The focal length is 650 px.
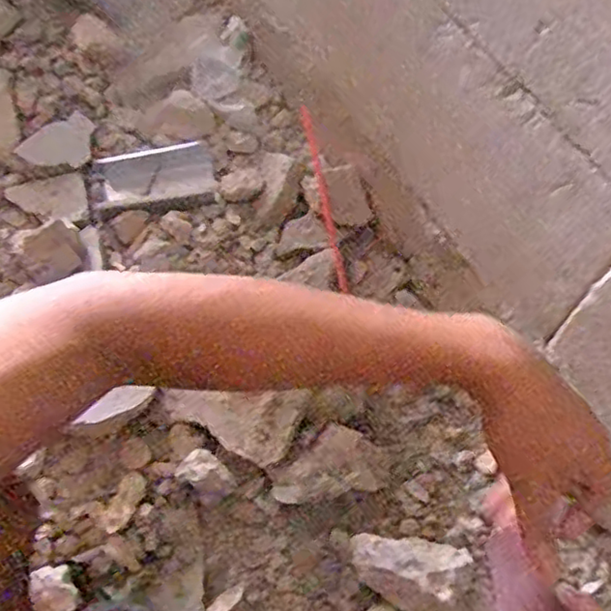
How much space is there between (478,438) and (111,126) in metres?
0.592

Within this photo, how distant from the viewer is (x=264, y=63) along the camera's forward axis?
2.829ft

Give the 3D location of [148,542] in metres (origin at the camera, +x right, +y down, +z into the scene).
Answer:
(-0.152, 0.230, 0.635)

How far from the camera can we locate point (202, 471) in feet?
2.125

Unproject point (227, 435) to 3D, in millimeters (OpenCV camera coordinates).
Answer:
(-78, 131, 659)

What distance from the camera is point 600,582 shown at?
0.638m

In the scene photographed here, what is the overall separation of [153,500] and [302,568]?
159mm

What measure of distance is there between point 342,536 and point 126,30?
2.296 ft

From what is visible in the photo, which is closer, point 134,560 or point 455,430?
point 134,560

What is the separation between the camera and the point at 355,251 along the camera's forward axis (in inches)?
30.11

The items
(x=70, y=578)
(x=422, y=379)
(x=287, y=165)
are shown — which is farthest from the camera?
(x=287, y=165)

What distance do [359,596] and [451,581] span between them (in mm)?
95

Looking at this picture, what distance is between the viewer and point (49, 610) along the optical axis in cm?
60.9

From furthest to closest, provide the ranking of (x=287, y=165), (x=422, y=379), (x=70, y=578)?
1. (x=287, y=165)
2. (x=422, y=379)
3. (x=70, y=578)

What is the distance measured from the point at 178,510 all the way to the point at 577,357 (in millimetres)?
396

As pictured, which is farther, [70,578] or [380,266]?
[380,266]

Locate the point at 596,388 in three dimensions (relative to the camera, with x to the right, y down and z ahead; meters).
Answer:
(0.233, 0.066, 0.523)

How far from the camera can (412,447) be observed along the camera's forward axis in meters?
0.687

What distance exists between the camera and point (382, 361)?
2.235 feet

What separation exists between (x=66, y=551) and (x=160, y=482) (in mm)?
106

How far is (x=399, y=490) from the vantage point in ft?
2.219

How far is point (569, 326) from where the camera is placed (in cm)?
52.5

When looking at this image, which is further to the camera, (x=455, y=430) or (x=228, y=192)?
(x=228, y=192)
